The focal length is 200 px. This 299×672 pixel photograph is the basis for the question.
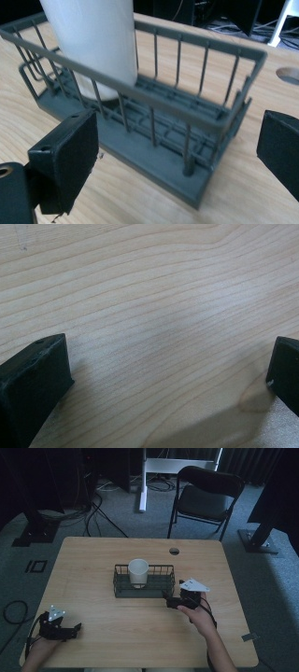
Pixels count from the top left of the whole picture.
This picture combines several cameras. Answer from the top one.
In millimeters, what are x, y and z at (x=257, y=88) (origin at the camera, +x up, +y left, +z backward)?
(34, -153, -281)

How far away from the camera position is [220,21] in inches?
74.80

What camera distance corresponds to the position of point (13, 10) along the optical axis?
35.12 inches

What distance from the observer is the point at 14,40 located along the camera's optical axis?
0.190 meters

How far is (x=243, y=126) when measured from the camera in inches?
9.14

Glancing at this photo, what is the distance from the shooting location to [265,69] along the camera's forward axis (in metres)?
0.312

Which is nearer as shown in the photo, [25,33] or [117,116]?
[117,116]

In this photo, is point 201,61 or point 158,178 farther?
point 201,61

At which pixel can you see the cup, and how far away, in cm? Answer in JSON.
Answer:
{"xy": [93, 42], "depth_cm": 15.6}

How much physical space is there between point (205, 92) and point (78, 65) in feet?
0.606

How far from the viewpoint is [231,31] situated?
1746 millimetres

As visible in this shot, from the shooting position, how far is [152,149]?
193 mm

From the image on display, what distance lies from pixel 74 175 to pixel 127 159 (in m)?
0.124

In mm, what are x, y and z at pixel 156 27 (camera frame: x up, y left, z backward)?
(83, -7, -199)

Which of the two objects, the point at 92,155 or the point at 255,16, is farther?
the point at 255,16

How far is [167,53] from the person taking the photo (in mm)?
361

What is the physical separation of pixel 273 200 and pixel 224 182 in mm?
42

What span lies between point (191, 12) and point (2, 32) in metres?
1.392
